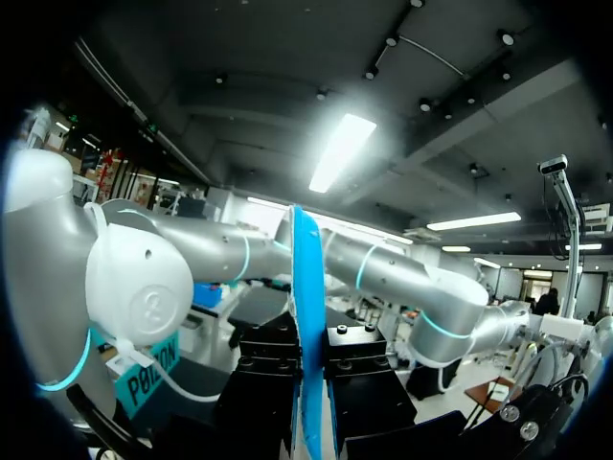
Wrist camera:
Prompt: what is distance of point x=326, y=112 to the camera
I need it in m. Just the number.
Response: 2.246

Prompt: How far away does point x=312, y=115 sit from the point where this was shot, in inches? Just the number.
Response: 92.1

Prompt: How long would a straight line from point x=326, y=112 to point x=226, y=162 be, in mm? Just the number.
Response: 3091

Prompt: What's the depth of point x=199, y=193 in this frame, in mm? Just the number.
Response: 4441

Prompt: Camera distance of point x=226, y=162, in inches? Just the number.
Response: 171.5

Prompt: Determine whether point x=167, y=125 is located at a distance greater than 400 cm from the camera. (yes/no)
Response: no

